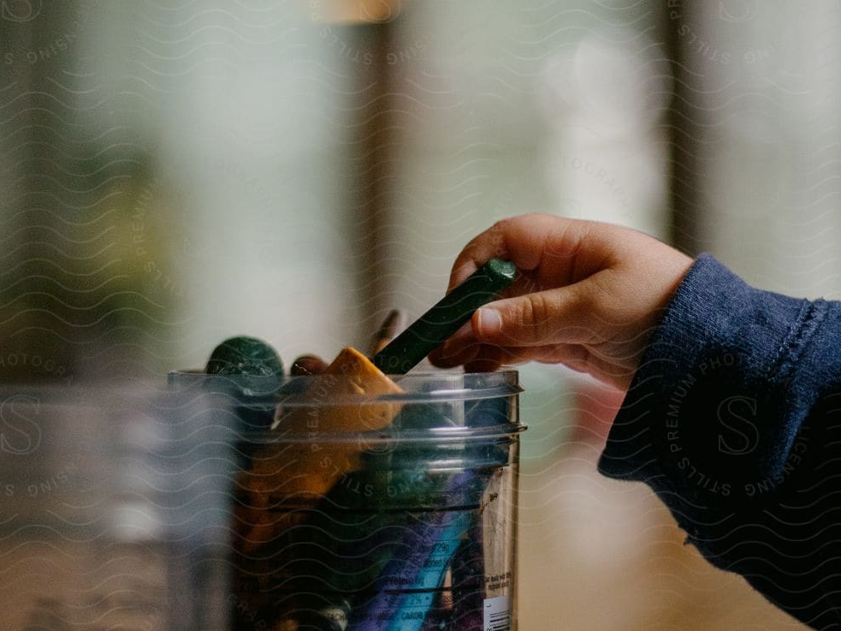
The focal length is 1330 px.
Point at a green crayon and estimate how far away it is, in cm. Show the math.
Position in the image: (444, 318)
Edge pixels: (381, 371), (512, 263)
Apparent span = √((512 − 381)² + (371 − 263)²) = 170 px
True span ≈ 5.8 cm
Distance from the camera = focal length × true span ÷ apparent span = 1330 × 5.8 ÷ 170 = 45.4 cm
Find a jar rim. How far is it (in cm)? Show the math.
Position in the image: (347, 396)
Edge pixels: (168, 384), (519, 387)
Apparent span = √((519 − 168)² + (387 − 384)²) = 351 px
True span ≈ 11.1 cm
Distance from the camera = focal length × true span ÷ apparent span = 1330 × 11.1 ÷ 351 = 42.1 cm
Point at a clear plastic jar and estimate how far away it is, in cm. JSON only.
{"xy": [371, 587], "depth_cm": 39.8}
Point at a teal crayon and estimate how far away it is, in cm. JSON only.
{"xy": [410, 614], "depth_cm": 40.4}
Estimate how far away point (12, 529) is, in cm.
45.7
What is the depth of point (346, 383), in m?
0.415
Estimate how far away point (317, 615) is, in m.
0.398
